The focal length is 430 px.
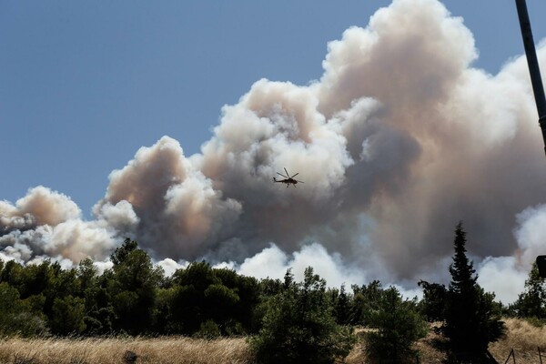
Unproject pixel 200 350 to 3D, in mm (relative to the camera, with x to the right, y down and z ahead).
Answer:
(-2982, 6957, 17734)

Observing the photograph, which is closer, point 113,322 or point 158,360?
point 158,360

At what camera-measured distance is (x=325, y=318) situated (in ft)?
63.9

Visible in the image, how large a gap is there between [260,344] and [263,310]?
3194 cm

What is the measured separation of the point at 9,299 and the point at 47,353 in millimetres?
19780

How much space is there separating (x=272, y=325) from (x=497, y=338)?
1636 cm

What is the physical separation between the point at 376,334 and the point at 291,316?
5.24m

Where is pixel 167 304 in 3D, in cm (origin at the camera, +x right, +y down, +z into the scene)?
(-1304, 1519, 5341)

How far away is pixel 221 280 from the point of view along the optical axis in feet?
177

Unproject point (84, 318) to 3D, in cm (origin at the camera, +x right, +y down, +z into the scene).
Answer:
(-2304, 1671, 5250)

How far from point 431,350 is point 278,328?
11.1 metres

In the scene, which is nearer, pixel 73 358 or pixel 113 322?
pixel 73 358

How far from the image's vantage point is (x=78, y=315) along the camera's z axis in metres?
48.1

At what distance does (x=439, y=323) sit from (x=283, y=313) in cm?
1971

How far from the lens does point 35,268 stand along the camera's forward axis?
6094 cm

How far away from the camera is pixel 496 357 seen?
26.0 meters

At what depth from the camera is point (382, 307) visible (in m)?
22.5

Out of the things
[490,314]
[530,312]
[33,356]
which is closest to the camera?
[33,356]

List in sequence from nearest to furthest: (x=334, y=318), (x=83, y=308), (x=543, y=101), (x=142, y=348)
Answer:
1. (x=543, y=101)
2. (x=142, y=348)
3. (x=334, y=318)
4. (x=83, y=308)

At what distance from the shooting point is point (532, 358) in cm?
2667

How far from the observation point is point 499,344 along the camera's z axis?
92.8 feet

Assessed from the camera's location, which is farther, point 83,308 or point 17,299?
point 83,308

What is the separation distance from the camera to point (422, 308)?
2956 centimetres
